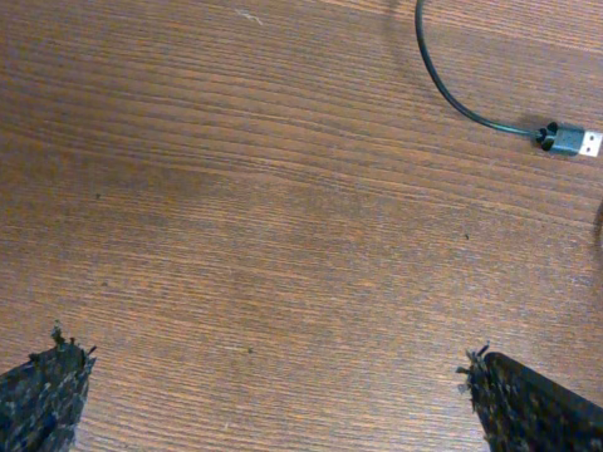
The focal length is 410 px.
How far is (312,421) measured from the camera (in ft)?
0.596

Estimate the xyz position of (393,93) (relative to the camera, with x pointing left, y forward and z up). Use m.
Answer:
(-0.049, 0.218, 0.071)

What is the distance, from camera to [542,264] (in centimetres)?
20.7

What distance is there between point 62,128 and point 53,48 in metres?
0.045

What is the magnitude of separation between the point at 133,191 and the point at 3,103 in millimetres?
81

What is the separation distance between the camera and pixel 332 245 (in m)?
0.198

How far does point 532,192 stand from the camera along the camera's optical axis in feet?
0.704

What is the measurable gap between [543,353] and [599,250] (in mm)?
63

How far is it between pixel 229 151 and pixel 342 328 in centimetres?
10.2

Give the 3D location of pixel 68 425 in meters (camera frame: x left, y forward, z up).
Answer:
(0.050, 0.085, -0.043)

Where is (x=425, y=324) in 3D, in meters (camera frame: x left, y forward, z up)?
(-0.059, 0.195, -0.047)

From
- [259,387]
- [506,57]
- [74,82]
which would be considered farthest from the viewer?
[506,57]

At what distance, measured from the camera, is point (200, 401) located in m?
0.178

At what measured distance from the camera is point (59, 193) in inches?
7.49

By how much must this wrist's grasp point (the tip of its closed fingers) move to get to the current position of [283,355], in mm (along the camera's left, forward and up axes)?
(5, 91, -25)

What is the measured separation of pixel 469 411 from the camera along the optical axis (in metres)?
0.190

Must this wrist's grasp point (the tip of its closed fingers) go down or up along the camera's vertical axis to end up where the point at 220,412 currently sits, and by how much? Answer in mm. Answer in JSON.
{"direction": "down", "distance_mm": 49}

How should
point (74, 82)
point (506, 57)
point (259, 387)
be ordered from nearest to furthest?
point (259, 387)
point (74, 82)
point (506, 57)

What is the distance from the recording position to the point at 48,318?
7.03 inches

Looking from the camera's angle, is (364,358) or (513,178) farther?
(513,178)

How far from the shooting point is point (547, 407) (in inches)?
2.93

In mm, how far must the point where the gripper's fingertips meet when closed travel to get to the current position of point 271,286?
97

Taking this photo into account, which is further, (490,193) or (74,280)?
(490,193)

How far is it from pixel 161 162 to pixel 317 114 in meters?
0.082

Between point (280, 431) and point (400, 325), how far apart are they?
2.85 inches

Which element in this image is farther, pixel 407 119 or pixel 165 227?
pixel 407 119

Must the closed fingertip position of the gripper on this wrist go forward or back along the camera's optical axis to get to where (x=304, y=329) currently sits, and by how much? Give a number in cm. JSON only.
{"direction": "forward", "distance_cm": 9.4}
